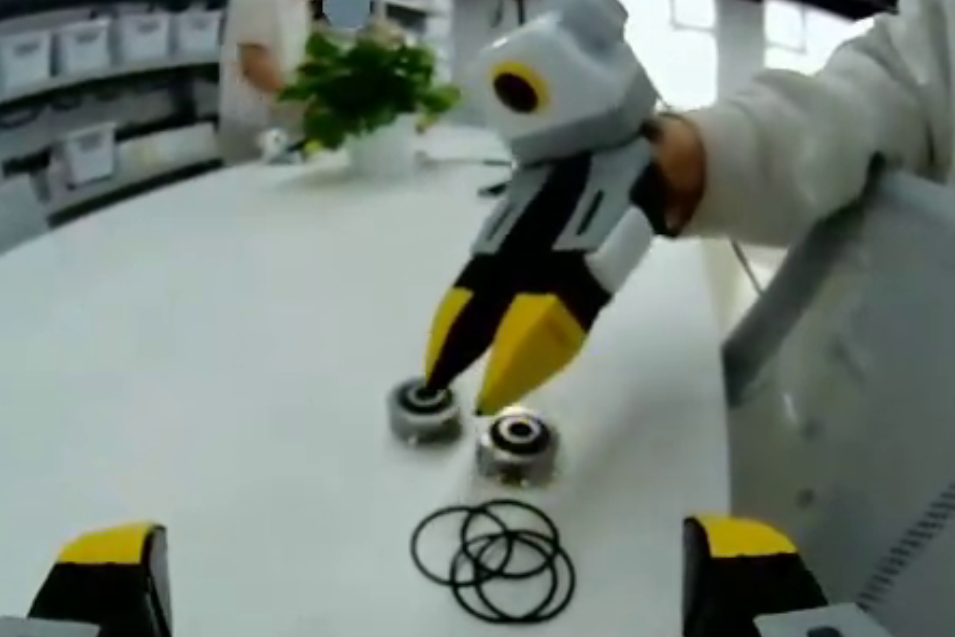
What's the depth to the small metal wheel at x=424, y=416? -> approximately 23.2 cm
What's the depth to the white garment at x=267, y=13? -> approximately 117.7 cm
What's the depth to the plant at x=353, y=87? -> approximately 76.8 cm
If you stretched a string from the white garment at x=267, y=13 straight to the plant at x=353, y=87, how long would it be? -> approximately 76.2 cm
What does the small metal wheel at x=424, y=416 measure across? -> approximately 3.6 cm
